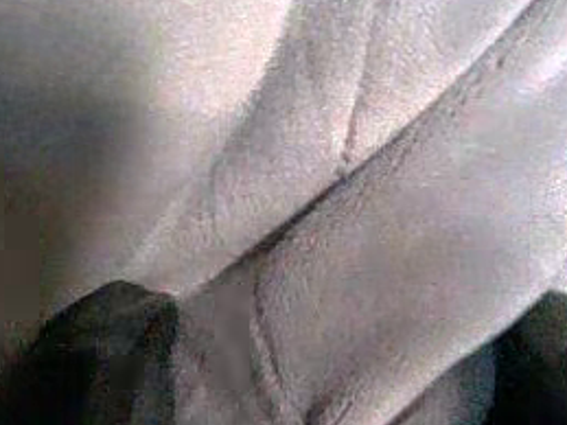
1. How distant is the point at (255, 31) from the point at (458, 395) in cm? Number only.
4.1
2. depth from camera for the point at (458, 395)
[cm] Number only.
8.7
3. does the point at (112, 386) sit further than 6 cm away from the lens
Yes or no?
Yes.
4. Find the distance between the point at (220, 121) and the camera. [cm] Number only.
8.4
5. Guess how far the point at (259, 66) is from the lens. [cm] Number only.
8.2
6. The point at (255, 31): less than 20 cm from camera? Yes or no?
Yes.
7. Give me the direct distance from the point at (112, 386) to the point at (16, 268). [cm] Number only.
1.6
